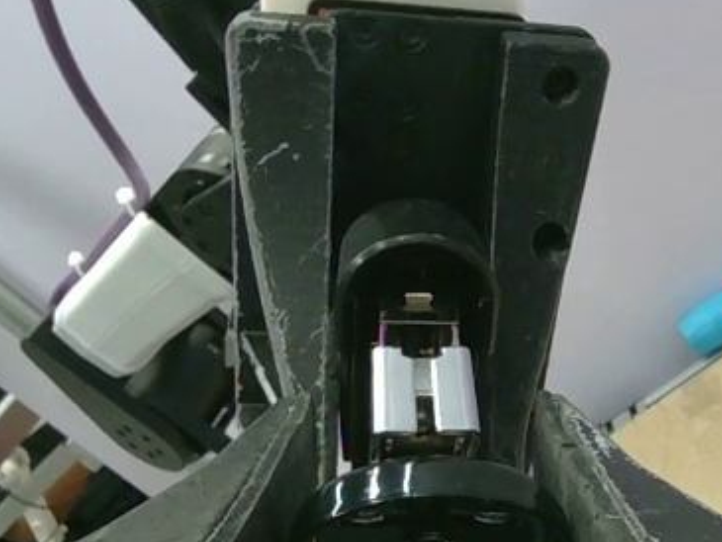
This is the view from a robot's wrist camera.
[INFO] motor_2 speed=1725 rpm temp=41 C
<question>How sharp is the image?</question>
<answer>Somewhat soft and low in detail</answer>
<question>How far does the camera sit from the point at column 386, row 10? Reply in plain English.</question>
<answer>From where the picture was taken, the point at column 386, row 10 is about 0.189 m away.</answer>
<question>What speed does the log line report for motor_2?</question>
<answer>1725 rpm</answer>
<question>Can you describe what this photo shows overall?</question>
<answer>A scuffed black gripper fills the middle of the view, with a white and metallic part set in a dark recess at its centre. To the left is a white and black mechanical arm section with a purple cable, and behind everything is a plain pale wall. A bright blue object and a light tan surface are partly visible at the right edge.</answer>
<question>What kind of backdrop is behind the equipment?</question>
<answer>It is a plain, pale greyish-lilac wall.</answer>
